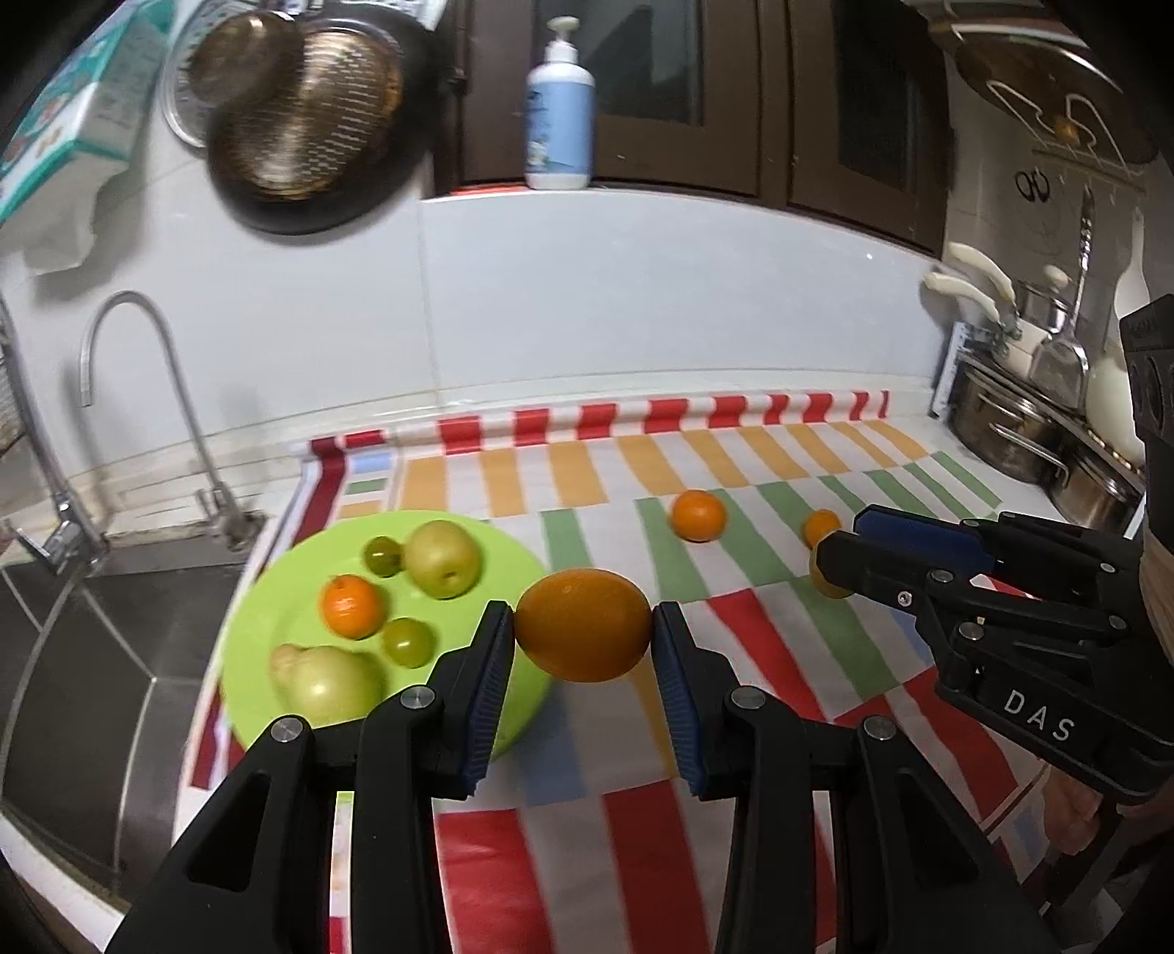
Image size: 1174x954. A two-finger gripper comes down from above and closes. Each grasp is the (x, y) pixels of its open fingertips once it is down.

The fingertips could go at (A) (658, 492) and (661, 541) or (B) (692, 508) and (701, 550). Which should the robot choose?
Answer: B

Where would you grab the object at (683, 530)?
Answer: [[651, 526], [739, 527]]

